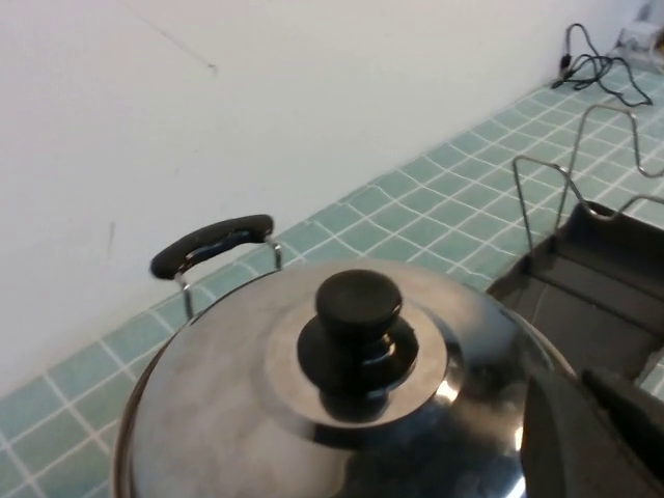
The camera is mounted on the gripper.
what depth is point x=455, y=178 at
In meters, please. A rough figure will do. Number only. 0.74
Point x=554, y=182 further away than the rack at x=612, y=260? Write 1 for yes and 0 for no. 1
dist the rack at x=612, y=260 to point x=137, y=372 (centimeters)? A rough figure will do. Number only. 47
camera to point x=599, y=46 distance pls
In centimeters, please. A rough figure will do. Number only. 97
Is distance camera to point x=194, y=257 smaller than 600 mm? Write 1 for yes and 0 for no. 1
